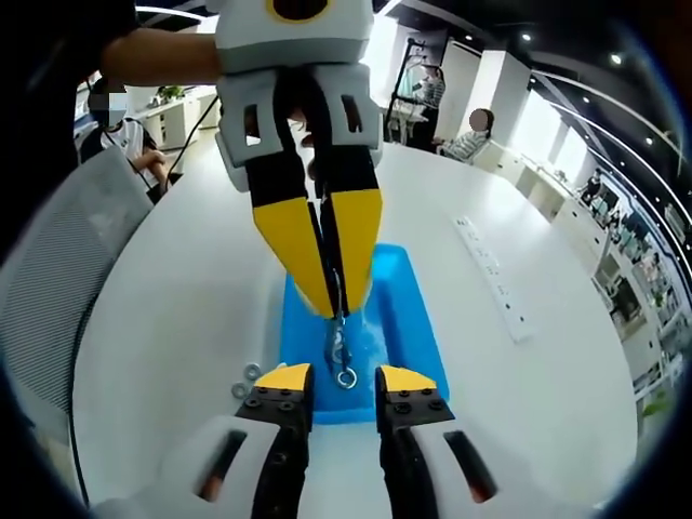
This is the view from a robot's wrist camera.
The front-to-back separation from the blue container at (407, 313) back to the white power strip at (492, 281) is 9.7 centimetres.
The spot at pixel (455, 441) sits 4.7 centimetres from the camera.
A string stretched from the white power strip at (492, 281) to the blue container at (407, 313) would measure 20.0 centimetres.
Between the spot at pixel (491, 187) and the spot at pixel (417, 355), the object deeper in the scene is the spot at pixel (491, 187).
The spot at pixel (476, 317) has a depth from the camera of 25.9 centimetres.
